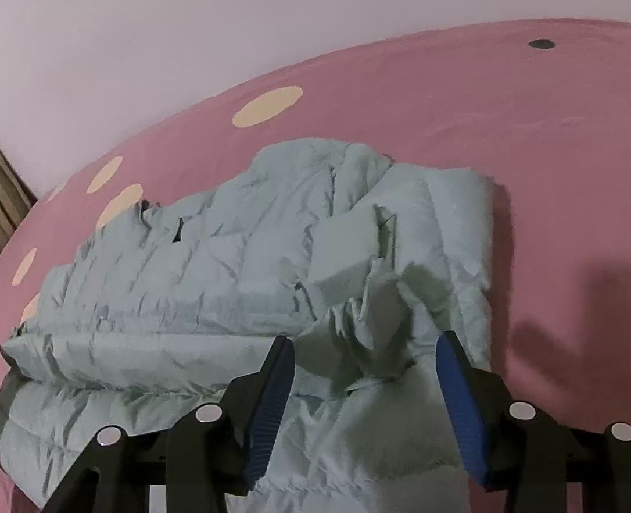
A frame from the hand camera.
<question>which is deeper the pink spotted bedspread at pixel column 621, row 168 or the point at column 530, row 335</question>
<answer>the pink spotted bedspread at pixel column 621, row 168</answer>
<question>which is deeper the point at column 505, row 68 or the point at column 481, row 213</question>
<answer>the point at column 505, row 68</answer>
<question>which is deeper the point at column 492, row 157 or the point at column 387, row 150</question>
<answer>the point at column 387, row 150</answer>
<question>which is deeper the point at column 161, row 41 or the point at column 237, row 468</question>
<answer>the point at column 161, row 41</answer>
